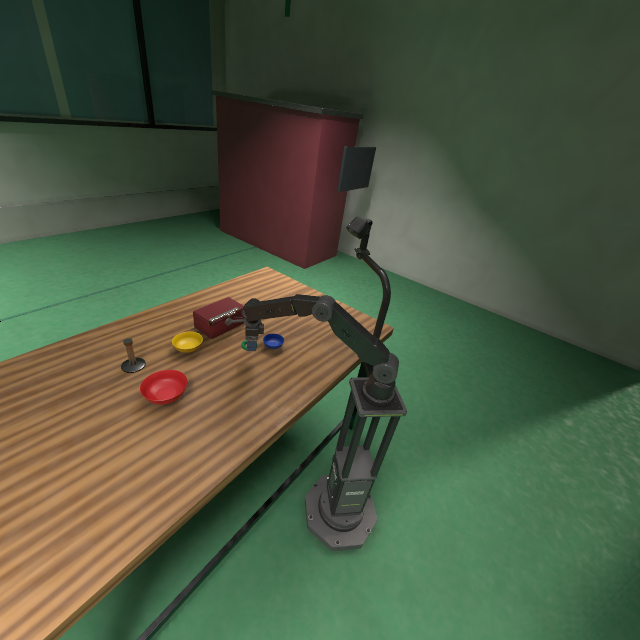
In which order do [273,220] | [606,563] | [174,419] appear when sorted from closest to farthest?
1. [174,419]
2. [606,563]
3. [273,220]

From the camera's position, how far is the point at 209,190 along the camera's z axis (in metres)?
5.68

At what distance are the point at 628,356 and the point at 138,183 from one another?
640.8 centimetres

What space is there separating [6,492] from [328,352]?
117.4cm

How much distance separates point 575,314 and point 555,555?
104.14 inches

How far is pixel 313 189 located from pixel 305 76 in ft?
5.89

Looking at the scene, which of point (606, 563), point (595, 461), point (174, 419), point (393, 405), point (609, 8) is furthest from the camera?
point (609, 8)

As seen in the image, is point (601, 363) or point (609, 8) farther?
point (601, 363)

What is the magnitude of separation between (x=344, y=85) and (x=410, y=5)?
3.253 ft

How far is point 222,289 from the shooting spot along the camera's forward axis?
6.390 ft

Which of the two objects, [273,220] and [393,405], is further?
[273,220]

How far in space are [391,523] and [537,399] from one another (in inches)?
71.74

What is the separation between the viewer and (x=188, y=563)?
150.5 cm

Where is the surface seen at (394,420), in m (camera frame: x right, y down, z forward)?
(0.290, 0.391, 1.272)

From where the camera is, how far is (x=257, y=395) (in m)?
1.30

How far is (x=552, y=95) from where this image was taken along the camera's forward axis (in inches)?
117.47

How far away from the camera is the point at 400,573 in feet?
5.20

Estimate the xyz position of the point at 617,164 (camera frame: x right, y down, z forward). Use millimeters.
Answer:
(2635, -1377, 2899)

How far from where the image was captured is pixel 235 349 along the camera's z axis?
59.49 inches

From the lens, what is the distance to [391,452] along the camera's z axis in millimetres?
2148

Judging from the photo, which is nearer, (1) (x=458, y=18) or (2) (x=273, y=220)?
(1) (x=458, y=18)

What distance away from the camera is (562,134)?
3040 mm

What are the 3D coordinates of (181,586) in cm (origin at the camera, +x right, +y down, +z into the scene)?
(-60.7, 116.7, 143.3)
